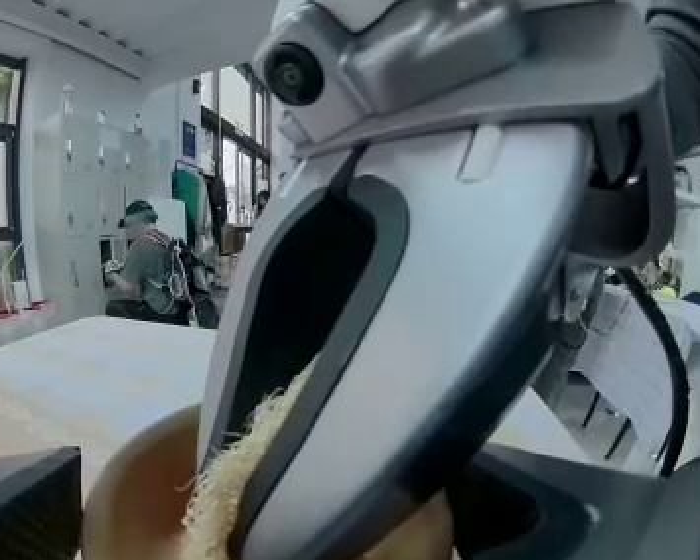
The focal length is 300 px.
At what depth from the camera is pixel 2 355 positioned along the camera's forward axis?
0.194 m

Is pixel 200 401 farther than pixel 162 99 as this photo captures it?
No

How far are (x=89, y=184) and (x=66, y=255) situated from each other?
1.840 ft

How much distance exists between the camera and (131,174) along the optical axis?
6.562ft

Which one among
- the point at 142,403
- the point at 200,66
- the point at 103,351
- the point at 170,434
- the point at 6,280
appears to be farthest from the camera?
the point at 200,66

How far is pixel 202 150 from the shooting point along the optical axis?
12.217ft

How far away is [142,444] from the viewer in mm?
87

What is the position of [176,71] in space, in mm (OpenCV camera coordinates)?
(-1625, -2199, 2397)

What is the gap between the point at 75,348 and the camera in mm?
258

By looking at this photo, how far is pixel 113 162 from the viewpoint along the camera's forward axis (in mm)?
1793

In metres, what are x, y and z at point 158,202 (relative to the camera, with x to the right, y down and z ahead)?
(-1.727, -0.772, 2.363)

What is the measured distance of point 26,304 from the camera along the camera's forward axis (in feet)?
4.439

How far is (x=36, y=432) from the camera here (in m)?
0.117

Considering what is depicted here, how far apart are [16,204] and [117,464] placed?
112.01 inches

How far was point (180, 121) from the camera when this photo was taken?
3206 mm

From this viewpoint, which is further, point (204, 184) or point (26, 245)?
point (204, 184)

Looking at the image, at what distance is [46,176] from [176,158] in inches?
77.18

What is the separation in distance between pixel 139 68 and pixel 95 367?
3.639 meters

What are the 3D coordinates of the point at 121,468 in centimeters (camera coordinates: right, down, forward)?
(-8.0, 6.9, 7.4)

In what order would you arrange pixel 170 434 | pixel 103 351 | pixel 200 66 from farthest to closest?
pixel 200 66 → pixel 103 351 → pixel 170 434

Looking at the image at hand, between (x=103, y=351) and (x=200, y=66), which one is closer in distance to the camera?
(x=103, y=351)

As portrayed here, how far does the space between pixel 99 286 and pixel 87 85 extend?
75.74 inches

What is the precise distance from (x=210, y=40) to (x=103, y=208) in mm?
1959
